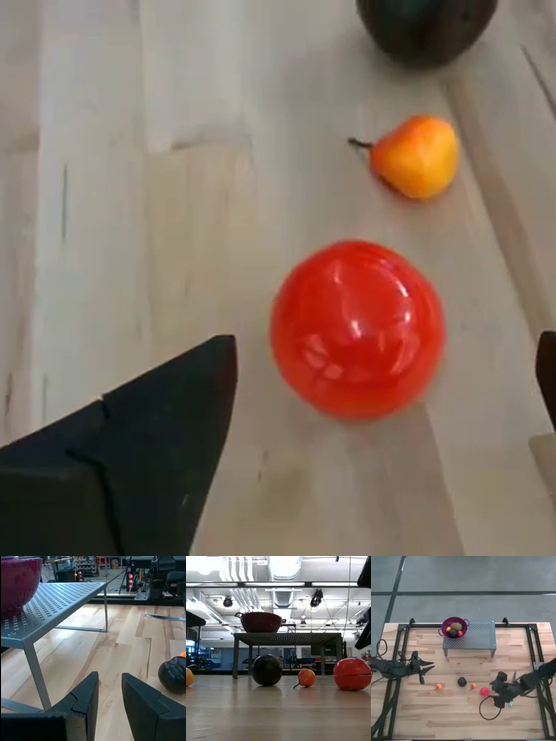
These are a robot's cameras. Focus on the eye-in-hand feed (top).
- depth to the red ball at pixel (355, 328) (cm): 13.7
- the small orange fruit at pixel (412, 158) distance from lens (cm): 17.9
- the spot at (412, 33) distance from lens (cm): 19.4
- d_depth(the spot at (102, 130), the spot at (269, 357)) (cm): 5.1
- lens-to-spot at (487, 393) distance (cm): 16.7
